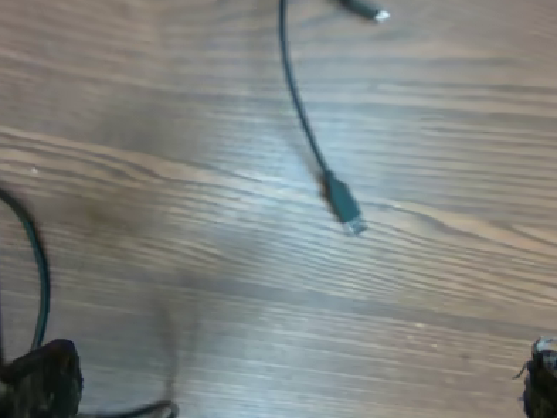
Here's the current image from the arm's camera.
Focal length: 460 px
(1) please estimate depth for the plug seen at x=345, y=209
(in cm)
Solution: The depth is 30.4 cm.
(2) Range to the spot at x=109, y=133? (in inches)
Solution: Roughly 11.5 in.
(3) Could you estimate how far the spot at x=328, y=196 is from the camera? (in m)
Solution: Close to 0.312 m.
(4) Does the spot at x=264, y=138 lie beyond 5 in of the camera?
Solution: Yes.
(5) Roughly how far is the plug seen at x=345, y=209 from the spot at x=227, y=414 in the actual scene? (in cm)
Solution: Just about 15.7 cm.
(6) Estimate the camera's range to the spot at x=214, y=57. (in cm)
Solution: 29.9 cm or so.
